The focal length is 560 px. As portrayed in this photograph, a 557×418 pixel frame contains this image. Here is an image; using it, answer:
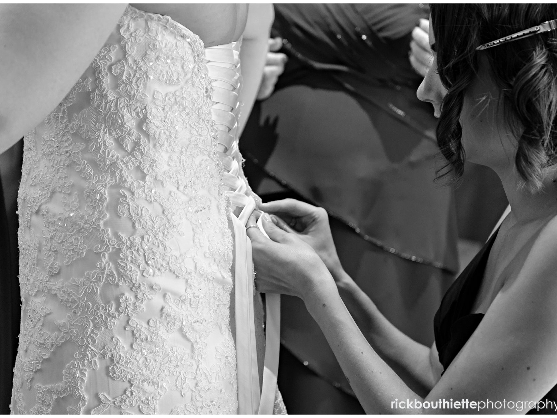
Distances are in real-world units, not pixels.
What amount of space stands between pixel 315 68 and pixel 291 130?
187 millimetres

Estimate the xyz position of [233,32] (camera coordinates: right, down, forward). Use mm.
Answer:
(-66, -259, 831)

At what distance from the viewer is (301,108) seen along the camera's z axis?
1561 millimetres

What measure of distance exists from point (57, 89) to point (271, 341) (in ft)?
1.61

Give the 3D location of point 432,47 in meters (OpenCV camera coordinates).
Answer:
(0.23, -0.24, 0.85)

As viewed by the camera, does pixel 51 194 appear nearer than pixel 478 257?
Yes

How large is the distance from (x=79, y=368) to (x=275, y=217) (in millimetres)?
439

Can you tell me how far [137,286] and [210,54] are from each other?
15.2 inches

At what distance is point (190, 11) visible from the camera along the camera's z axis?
0.72 m

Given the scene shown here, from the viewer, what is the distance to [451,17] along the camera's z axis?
30.9 inches

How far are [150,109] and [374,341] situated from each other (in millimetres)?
642

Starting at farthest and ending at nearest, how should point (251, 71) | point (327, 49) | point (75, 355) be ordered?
point (327, 49) → point (251, 71) → point (75, 355)

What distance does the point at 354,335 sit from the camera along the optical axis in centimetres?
84

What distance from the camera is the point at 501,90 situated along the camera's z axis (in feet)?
2.51

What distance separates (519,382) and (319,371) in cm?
86

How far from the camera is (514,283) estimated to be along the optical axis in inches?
28.4

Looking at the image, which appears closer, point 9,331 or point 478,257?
point 478,257

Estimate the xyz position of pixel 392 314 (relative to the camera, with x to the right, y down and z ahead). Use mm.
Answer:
(312, 287, 1541)

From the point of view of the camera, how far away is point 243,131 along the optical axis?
5.26ft

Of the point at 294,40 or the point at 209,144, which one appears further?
the point at 294,40

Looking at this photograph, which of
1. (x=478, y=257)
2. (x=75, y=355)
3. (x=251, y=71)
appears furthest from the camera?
(x=251, y=71)

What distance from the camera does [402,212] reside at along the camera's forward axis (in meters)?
1.56

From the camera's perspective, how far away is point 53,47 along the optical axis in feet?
1.98
